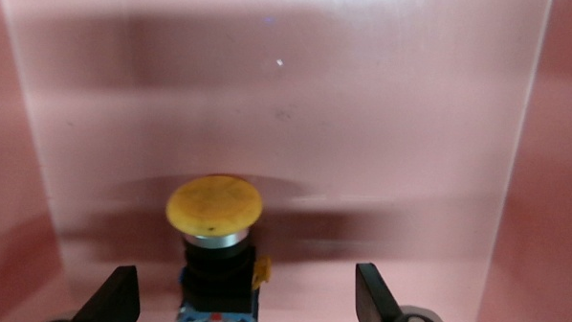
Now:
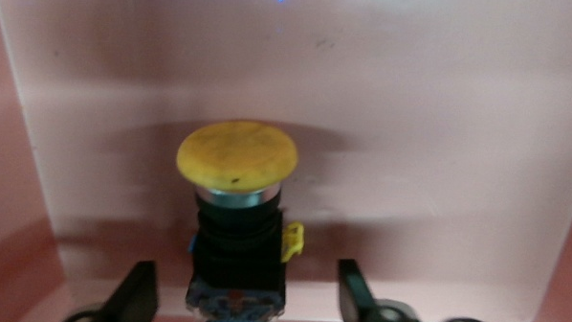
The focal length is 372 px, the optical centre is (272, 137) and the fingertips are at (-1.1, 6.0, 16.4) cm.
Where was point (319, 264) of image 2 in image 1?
[283, 291]
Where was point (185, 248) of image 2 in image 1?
[175, 278]
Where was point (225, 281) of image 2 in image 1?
[208, 306]
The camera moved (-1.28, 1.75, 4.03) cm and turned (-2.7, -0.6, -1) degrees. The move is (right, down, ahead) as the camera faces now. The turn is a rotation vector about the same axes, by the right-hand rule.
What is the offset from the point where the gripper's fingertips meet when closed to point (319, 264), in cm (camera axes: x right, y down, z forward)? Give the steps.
Same point in image 1: (283, 291)
Lens distortion: small
Without the rotation = (283, 291) rotated by (2.7, 0.6, 1) degrees = (284, 271)
Shift in x = 284 - 319 = -35 px
Pixels from centre = 284 - 272 = 12 px
Depth = (focal length * move right - pixels from centre * move ahead) / shift = (372 * (-1.28) - 12 * 4.03) / (-35) = (-476.16 - 48.36) / (-35) = -524.52 / (-35) = 15.0 cm
Right of the camera = (x - centre x) * depth / focal length = (319 - 272) * 15.0 / 372 = 1.9 cm
Down from the camera = (y - centre y) * depth / focal length = (264 - 137) * 15.0 / 372 = 5.1 cm
From the fingertips = (right, down, depth) - fingertips = (1.9, 5.1, 15.0) - (-1.1, 6.0, 16.4) = (3.0, -0.9, -1.4) cm
Would closing now pinch that exact spot? maybe
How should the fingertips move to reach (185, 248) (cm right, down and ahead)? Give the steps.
Same point in image 1: (175, 278)
Lens distortion: small
Without the rotation = (175, 278) rotated by (2.7, 0.6, 1) degrees = (178, 256)
Shift in y = 256 - 248 = 8 px, too small to triangulate
Depth: about 15.9 cm
Right of the camera = (x - centre x) * depth / focal length = (185 - 272) * 15.9 / 372 = -3.7 cm
Down from the camera = (y - centre y) * depth / focal length = (248 - 137) * 15.9 / 372 = 4.7 cm
From the fingertips = (right, down, depth) - fingertips = (-3.7, 4.7, 15.9) - (-1.1, 6.0, 16.4) = (-2.6, -1.3, -0.5) cm
Would closing now pinch that exact spot? maybe
